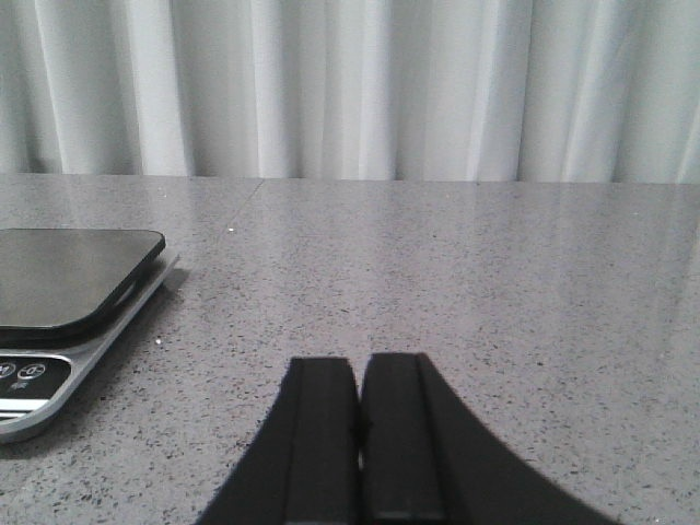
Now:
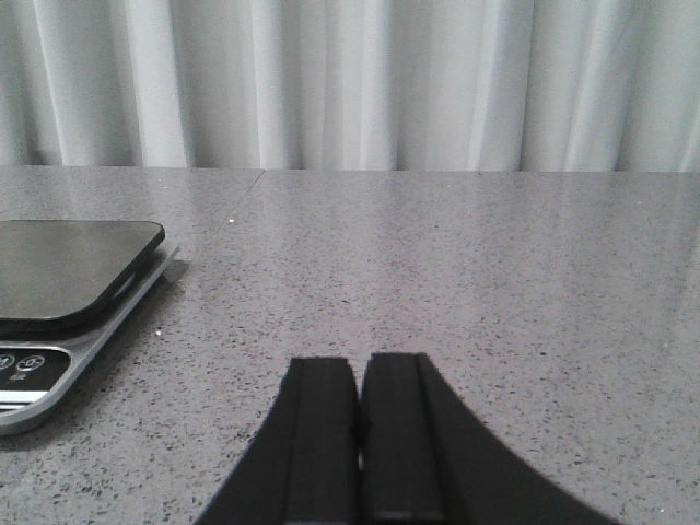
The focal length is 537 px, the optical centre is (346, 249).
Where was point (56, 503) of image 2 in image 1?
[56, 511]
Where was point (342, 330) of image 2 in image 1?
[341, 340]
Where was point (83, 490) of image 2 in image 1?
[83, 498]
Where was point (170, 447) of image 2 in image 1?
[169, 456]
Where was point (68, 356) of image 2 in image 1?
[69, 364]
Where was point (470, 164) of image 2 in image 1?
[469, 174]
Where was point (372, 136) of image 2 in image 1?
[371, 145]
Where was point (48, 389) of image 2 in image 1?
[49, 398]
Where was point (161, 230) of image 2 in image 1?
[161, 238]
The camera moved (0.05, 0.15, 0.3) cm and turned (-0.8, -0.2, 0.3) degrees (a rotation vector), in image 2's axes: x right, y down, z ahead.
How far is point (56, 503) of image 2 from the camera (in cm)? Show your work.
Match in image 1: (56, 511)
Lens distortion: small
Corrected for the turn = (56, 511) rotated by (0.8, 0.2, -0.3) degrees = (62, 503)
Parallax in x = 62 - 56 = 6 px, too small to triangulate
Depth by eye ≈ 21.0 cm
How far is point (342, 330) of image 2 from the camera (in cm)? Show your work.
Match in image 1: (341, 340)
Lens distortion: small
Corrected for the turn = (341, 340) rotated by (0.8, 0.2, -0.3) degrees = (343, 332)
Parallax in y = 332 - 330 = 2 px, too small to triangulate
Depth by eye ≈ 32.7 cm
